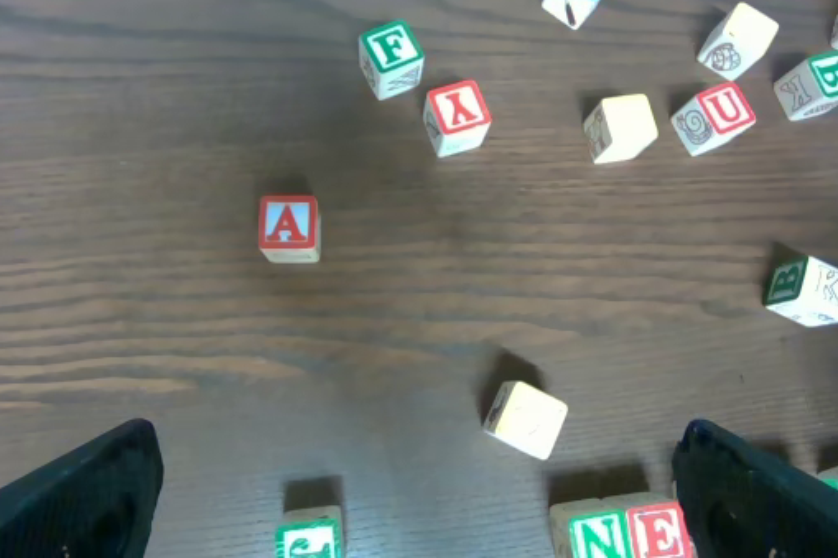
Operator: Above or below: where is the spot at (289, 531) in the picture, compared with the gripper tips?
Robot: below
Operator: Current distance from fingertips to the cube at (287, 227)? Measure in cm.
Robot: 20.7 centimeters
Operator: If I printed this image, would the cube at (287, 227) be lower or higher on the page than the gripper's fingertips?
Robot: higher
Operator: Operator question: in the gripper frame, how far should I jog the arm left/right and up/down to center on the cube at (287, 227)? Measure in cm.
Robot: 6.7 centimeters left, then 3.7 centimeters down
